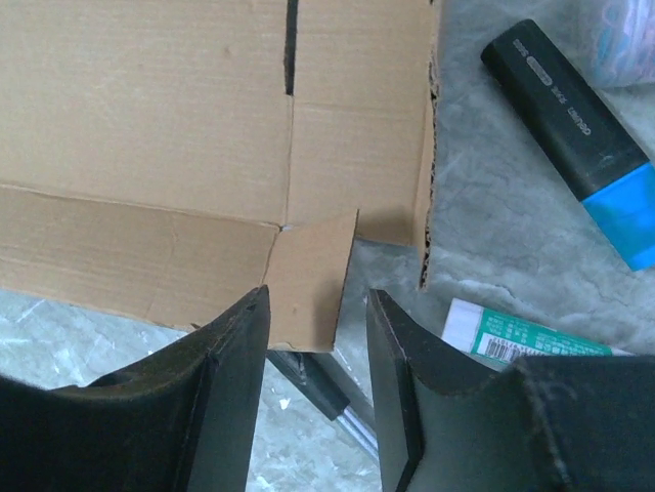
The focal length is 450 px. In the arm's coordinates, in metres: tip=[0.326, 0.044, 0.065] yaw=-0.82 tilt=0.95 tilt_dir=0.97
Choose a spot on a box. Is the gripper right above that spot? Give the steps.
Box: at (150, 148)
Going straight down, the gripper lands at: (331, 296)
Error right in the picture ≈ -0.104 m
Error up in the picture ≈ 0.071 m
Picture right, in the arm's axes = (cos(yaw), sin(yaw)) = (cos(-0.82), sin(-0.82)) = (0.682, -0.731)
Picture up, in the arm's axes = (-sin(yaw), cos(yaw)) = (0.731, 0.682)
Move = error right * picture right + error up * picture up = -0.104 * (0.682, -0.731) + 0.071 * (0.731, 0.682) = (-0.019, 0.124) m
New position = tip + move = (0.326, 0.044) + (-0.019, 0.124) = (0.307, 0.168) m
Length of the move = sqrt((-0.019)^2 + 0.124^2) = 0.125 m
Lined up (within 0.02 m)? 0.125 >= 0.02, so no
